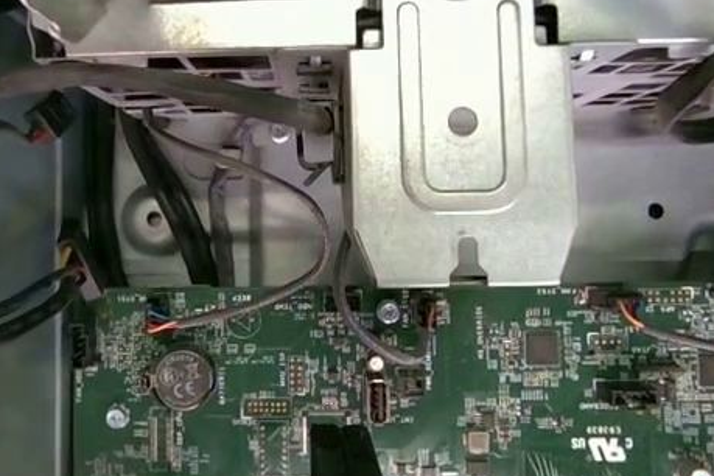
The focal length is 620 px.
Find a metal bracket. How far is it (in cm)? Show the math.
Pixel: (473, 162)
Edges: (347, 96), (569, 93)
Span in pixels = sqrt((569 - 347)^2 + (96 - 93)^2) = 222 px
True span: about 4.8 cm
Depth = focal length * true span / span in pixels = 620 * 4.8 / 222 = 13.4 cm
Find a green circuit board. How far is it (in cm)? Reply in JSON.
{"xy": [542, 403], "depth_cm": 20.8}
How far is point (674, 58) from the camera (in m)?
0.14
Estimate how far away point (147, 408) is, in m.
0.21
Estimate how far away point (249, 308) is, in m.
0.21
